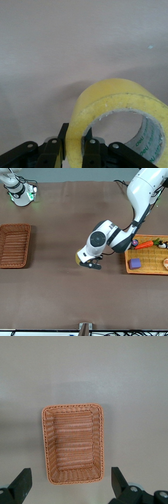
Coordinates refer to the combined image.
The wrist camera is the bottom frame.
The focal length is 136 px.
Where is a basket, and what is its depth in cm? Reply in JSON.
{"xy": [72, 442], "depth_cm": 61.2}
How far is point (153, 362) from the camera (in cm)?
57.6
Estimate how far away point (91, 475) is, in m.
0.60
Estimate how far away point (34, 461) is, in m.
0.62
